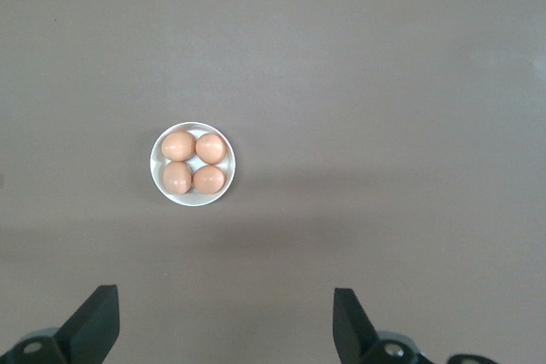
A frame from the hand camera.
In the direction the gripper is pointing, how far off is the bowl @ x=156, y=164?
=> about 36.5 centimetres
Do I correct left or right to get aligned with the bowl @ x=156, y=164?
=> left
